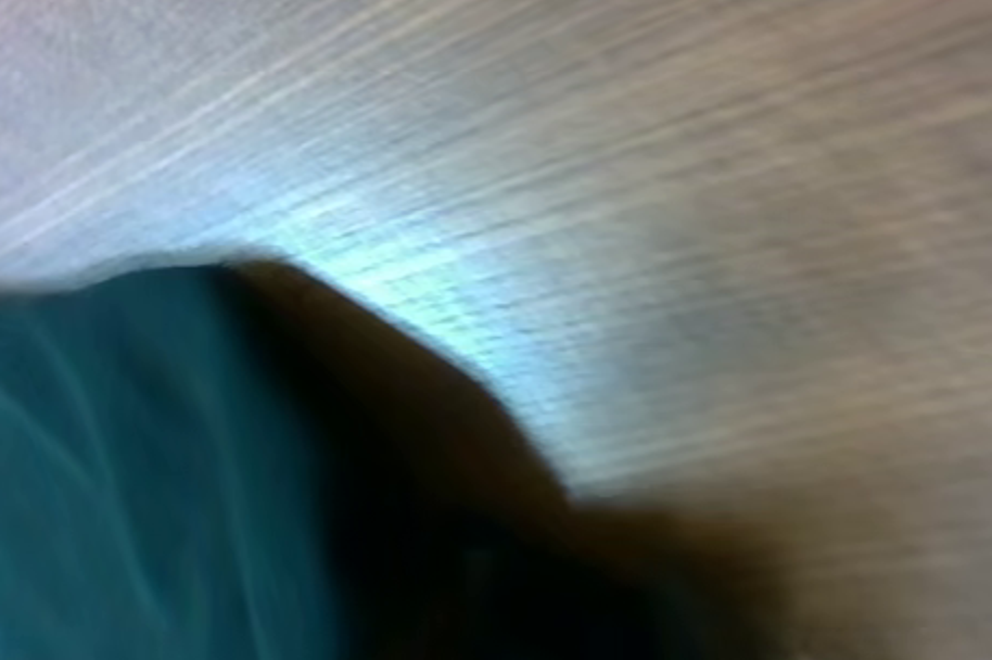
<question>Still short of the dark fabric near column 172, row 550 after the jaws advance 0.02 m straight ahead?
(1) No (2) Yes</question>
<answer>2</answer>
<question>How far is the dark fabric laterally from where the fingertips are?
(1) 0.078 m to the right (2) 0.078 m to the left</question>
<answer>2</answer>
